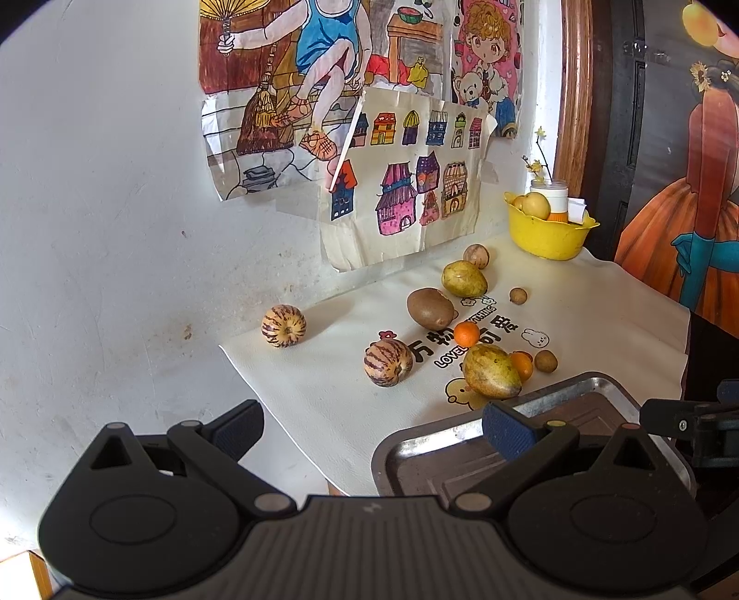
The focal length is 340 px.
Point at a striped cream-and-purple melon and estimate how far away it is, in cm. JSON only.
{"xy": [388, 359], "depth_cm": 33.7}
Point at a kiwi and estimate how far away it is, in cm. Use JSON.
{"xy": [429, 307], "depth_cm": 42.2}
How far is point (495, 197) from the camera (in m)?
0.68
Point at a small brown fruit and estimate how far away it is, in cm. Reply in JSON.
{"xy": [545, 361], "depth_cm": 37.1}
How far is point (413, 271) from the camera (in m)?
0.58
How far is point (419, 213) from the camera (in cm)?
53.4
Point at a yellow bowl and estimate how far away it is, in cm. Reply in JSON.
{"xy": [553, 240], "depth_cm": 59.8}
